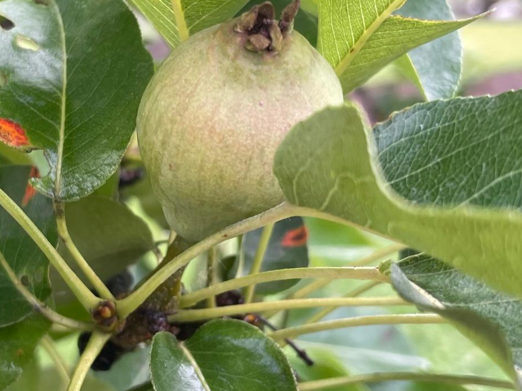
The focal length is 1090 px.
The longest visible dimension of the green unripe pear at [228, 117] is 41 mm.
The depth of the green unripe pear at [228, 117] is 175 mm.
